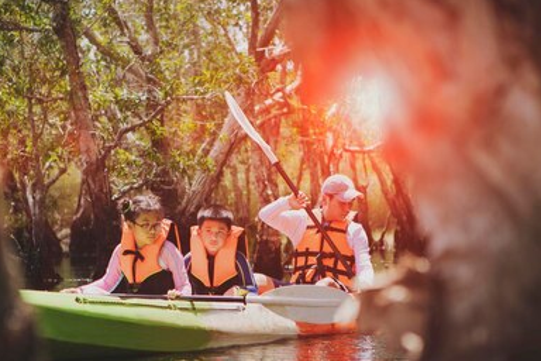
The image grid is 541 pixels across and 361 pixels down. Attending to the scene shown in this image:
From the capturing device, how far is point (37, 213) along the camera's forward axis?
21.6m

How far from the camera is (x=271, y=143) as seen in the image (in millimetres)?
21686

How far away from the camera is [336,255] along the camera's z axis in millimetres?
10373

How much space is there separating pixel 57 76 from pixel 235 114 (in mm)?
8281

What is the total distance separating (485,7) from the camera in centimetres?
211

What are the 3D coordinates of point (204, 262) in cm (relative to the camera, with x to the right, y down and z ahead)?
(-64, 81, 993)

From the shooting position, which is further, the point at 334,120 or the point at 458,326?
the point at 334,120

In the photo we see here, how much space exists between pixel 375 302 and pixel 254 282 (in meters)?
7.69

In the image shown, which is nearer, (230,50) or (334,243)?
(334,243)

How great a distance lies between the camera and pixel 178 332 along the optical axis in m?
8.46

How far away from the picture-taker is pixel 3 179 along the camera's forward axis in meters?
27.4

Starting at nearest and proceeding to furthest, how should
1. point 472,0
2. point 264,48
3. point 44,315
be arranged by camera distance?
point 472,0 → point 44,315 → point 264,48

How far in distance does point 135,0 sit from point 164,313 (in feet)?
42.3

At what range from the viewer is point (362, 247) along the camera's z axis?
33.4 ft

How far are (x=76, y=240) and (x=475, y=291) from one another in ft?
92.0

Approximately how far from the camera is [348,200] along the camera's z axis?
10.4 m

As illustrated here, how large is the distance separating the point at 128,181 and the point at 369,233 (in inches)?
521

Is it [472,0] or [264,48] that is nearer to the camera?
[472,0]

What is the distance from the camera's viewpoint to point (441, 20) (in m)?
2.12

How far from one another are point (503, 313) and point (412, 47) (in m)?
0.58

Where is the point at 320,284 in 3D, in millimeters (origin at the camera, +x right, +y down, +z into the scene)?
(480, 995, 9794)

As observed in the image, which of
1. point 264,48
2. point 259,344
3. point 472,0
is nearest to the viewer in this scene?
point 472,0

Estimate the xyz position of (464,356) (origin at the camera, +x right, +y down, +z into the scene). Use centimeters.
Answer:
(41, 37, 214)
